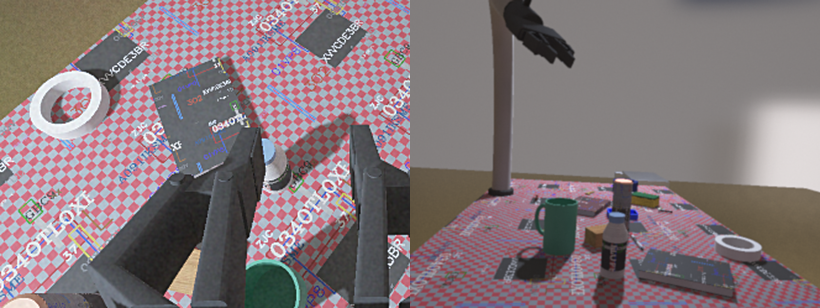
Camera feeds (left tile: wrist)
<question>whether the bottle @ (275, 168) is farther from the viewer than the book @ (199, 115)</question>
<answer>no</answer>
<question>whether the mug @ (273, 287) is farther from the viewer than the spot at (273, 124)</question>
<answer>no</answer>
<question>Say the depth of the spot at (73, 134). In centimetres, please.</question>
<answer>about 66.7 cm</answer>
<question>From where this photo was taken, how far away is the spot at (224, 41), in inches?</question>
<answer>about 26.1 in</answer>
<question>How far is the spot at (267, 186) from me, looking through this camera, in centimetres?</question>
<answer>about 51.5 cm</answer>
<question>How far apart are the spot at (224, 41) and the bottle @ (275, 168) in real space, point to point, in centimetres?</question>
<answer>about 29.0 cm</answer>
